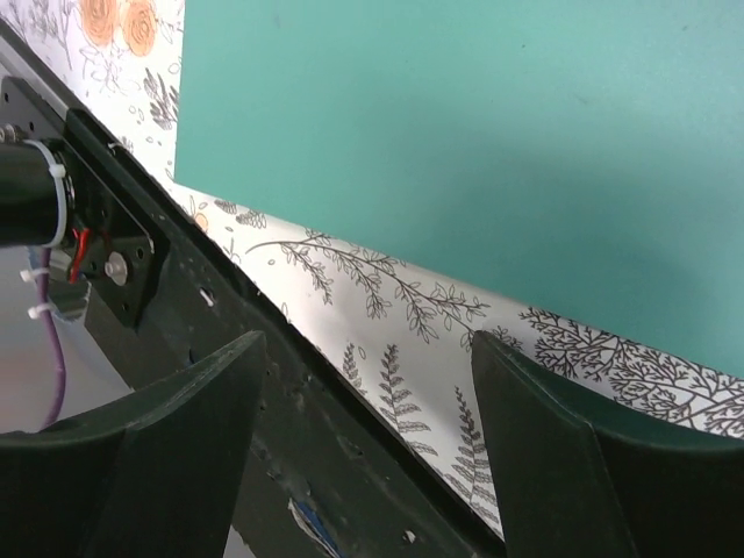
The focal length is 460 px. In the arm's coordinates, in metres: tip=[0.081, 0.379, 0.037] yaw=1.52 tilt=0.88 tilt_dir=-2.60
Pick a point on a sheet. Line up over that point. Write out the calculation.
Sheet: at (393, 324)
Where the gripper would land: (404, 327)
Gap right in the image ≈ -0.005 m
Gap up in the image ≈ 0.000 m
Image right, in the arm's axes = (cos(yaw), sin(yaw)) = (cos(1.52), sin(1.52)) = (0.051, 0.999)
Image up, in the arm's axes = (-sin(yaw), cos(yaw)) = (-0.999, 0.051)
Move = gap right × image right + gap up × image up = -0.005 × (0.051, 0.999) + 0.000 × (-0.999, 0.051) = (0.000, -0.005) m
Target = tip + move = (0.081, 0.379) + (0.000, -0.005) = (0.081, 0.374) m
Distance to move = √(0.000² + (-0.005)²) = 0.005 m
Lined up to begin with (within 0.02 m)? 0.005 < 0.02, so yes
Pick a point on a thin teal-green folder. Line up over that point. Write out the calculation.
Thin teal-green folder: at (541, 151)
Where the gripper would land: (404, 327)
Gap right in the image ≈ 0.045 m
Gap up in the image ≈ 0.060 m
Image right, in the arm's axes = (cos(yaw), sin(yaw)) = (cos(1.52), sin(1.52)) = (0.051, 0.999)
Image up, in the arm's axes = (-sin(yaw), cos(yaw)) = (-0.999, 0.051)
Move = gap right × image right + gap up × image up = 0.045 × (0.051, 0.999) + 0.060 × (-0.999, 0.051) = (-0.058, 0.048) m
Target = tip + move = (0.081, 0.379) + (-0.058, 0.048) = (0.023, 0.427) m
Distance to move = √((-0.058)² + 0.048²) = 0.075 m
Lined up to begin with (within 0.02 m)? 0.075 ≥ 0.02, so no
